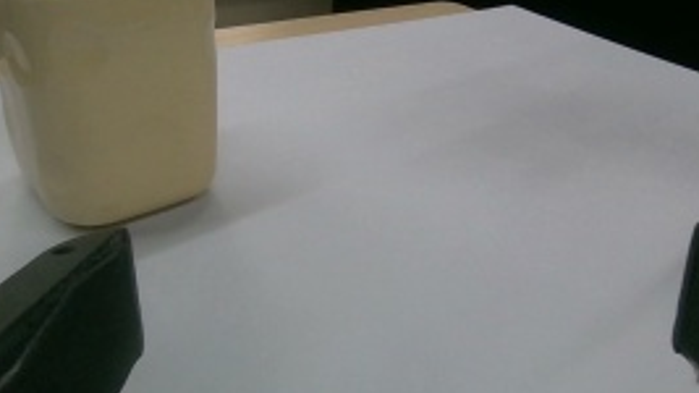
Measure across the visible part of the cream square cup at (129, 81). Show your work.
Physical span: about 9.0 cm
Edges: (1, 87), (215, 78)
Span in pixels = sqrt((215 - 1)^2 + (87 - 78)^2) = 214 px
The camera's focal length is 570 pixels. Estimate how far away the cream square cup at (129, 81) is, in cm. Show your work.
Distance from the camera = focal length * physical span / span in pixels = 570 * 9.0 / 214 = 24.0 cm
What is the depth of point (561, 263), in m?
0.288
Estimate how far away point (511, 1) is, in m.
1.319
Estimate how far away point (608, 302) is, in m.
0.268
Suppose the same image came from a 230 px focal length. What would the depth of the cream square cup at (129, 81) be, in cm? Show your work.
Distance from the camera = focal length * physical span / span in pixels = 230 * 9.0 / 214 = 9.7 cm
